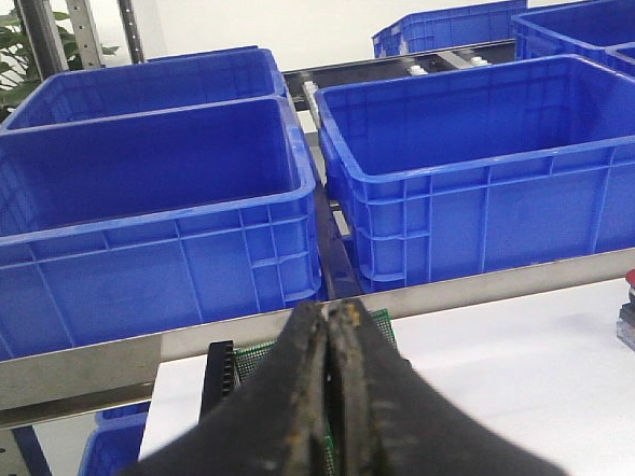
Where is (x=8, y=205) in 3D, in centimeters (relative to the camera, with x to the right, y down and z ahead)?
(-43.3, -4.7, 75.2)

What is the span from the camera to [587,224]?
2.010ft

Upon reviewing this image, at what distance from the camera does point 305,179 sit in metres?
0.555

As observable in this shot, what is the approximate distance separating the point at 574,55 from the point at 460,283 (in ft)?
1.487

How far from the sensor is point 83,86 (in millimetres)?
1027

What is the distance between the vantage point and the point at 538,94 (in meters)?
0.835

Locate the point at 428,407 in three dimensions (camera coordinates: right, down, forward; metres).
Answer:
(0.016, 0.024, 0.076)

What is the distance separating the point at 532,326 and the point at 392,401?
54.4 cm

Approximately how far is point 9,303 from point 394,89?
1.894 ft

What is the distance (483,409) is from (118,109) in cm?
88.7

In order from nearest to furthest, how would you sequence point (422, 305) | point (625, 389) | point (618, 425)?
1. point (618, 425)
2. point (625, 389)
3. point (422, 305)

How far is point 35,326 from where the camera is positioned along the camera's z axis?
22.58 inches

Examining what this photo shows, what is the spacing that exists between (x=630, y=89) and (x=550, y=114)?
0.155 m

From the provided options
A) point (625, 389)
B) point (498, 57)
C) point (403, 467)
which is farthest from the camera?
point (498, 57)

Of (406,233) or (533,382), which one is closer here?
(533,382)

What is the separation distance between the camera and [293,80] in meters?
1.421

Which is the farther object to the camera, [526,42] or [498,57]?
[498,57]

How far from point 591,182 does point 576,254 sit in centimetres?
9.9

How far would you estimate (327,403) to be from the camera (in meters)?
0.106

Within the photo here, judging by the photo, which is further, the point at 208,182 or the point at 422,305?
the point at 208,182

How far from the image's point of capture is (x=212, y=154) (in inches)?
32.16

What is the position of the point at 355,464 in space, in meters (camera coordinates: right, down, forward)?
(0.006, 0.034, 0.082)

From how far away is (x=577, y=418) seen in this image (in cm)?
45.3
